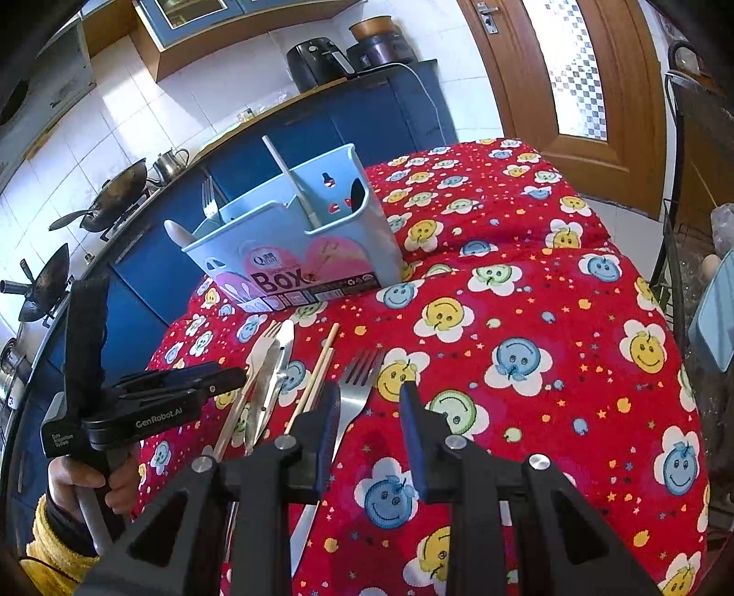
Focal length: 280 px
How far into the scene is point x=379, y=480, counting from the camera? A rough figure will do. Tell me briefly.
The estimated depth of point x=379, y=480 from the camera is 13 cm.
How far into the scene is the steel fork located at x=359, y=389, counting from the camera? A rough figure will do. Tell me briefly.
The estimated depth of the steel fork located at x=359, y=389 from the camera is 17 cm.
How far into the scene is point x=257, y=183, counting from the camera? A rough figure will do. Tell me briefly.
The estimated depth of point x=257, y=183 from the camera is 74 cm.
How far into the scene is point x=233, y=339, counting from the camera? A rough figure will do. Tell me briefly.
The estimated depth of point x=233, y=339 from the camera is 27 cm.
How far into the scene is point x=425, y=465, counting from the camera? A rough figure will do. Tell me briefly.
The estimated depth of point x=425, y=465 from the camera is 7 cm.
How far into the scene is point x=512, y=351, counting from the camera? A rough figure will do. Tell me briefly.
The estimated depth of point x=512, y=351 from the camera is 15 cm.
